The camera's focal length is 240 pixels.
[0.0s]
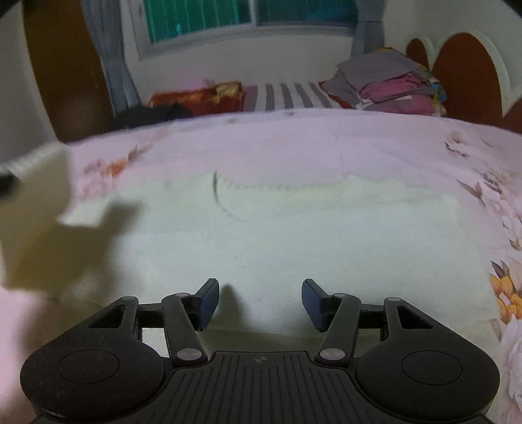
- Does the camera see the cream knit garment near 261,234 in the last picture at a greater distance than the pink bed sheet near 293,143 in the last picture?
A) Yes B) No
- B
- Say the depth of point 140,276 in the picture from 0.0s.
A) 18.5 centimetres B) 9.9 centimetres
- A
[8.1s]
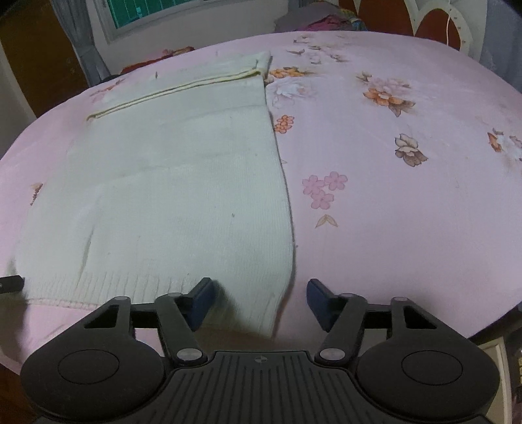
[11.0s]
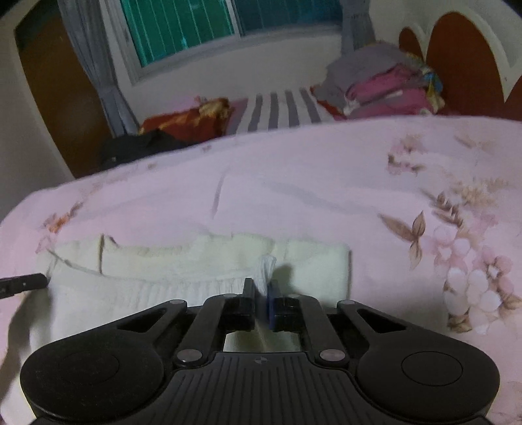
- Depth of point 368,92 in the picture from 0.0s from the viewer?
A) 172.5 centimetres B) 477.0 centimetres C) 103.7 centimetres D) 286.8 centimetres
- C
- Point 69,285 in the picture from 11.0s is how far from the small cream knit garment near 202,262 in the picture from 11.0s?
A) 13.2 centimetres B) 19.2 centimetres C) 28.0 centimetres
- B
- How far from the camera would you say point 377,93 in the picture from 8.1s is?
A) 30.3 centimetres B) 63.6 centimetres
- A
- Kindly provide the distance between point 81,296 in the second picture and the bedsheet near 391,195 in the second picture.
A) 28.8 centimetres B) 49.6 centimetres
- A
